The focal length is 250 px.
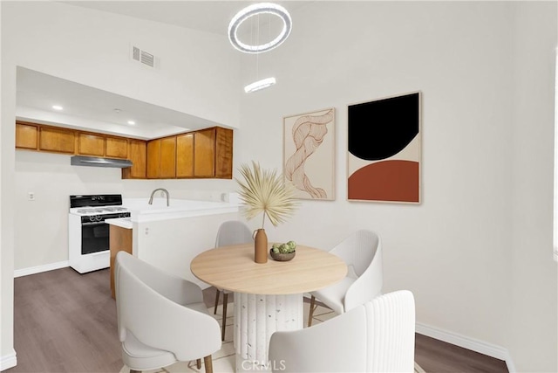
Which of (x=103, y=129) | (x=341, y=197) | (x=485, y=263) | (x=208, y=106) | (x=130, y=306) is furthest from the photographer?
(x=103, y=129)

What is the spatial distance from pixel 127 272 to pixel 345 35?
9.34 ft

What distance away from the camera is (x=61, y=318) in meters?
2.41

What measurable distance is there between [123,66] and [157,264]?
1.98m

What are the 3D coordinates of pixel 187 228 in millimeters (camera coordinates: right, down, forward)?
(-1071, 492, 2988)

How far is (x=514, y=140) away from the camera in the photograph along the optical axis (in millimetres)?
1797

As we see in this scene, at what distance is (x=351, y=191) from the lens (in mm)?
2594

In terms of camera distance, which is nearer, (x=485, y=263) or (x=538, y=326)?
(x=538, y=326)

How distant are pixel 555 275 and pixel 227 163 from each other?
129 inches

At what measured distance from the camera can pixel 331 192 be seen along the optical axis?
272 centimetres

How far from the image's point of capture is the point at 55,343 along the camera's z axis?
202 centimetres

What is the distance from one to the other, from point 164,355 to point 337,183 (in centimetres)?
208

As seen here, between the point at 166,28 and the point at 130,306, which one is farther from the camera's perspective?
the point at 166,28

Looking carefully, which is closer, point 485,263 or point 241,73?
point 485,263

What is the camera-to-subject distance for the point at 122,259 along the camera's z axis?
152cm

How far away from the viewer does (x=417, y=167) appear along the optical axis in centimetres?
222

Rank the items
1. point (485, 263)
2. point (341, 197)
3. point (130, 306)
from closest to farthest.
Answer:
point (130, 306), point (485, 263), point (341, 197)

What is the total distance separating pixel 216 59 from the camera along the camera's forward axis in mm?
3307

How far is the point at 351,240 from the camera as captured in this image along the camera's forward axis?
229cm

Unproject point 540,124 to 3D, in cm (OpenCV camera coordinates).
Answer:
(143, -34, 138)

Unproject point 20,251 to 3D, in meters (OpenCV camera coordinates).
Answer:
(-3.67, 0.92, 3.61)

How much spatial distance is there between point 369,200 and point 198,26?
9.05 ft

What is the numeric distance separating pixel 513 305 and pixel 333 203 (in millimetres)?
1574
